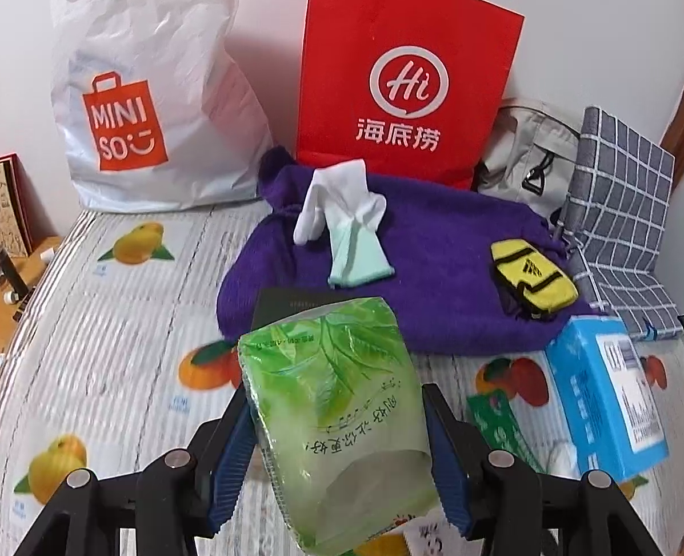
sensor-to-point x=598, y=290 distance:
34.3 centimetres
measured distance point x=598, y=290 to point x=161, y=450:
47.3 centimetres
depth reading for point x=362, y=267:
32.4 centimetres
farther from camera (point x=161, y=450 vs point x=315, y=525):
point x=161, y=450
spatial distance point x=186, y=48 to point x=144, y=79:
4.3 centimetres
